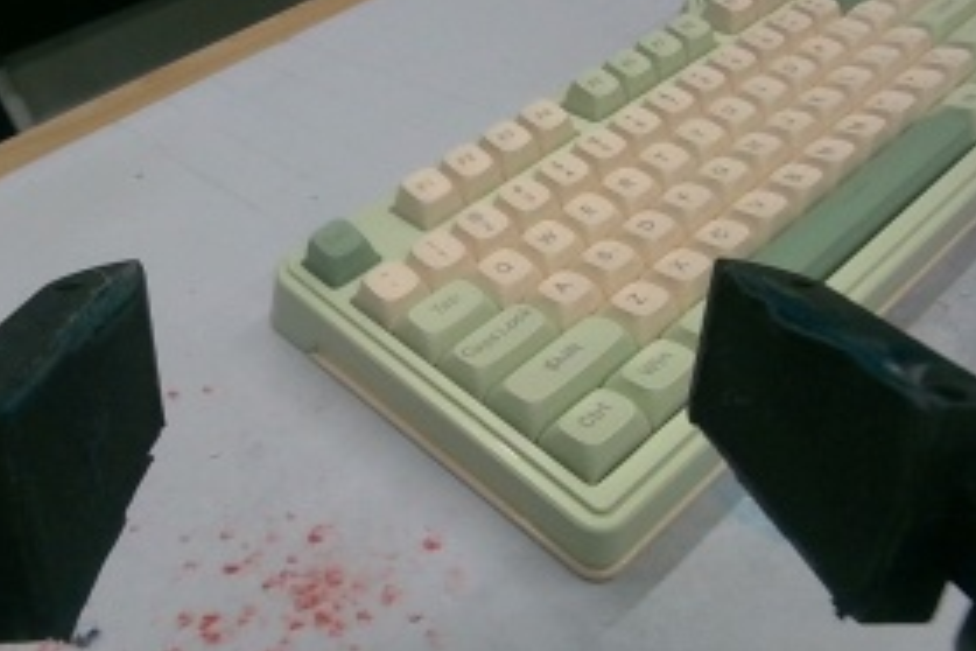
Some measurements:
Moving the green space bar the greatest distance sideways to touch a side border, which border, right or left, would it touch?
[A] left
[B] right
A

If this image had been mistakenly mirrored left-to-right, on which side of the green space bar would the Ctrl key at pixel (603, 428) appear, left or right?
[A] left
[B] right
B

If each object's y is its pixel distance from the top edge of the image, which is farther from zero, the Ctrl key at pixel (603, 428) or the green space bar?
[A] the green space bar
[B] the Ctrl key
B

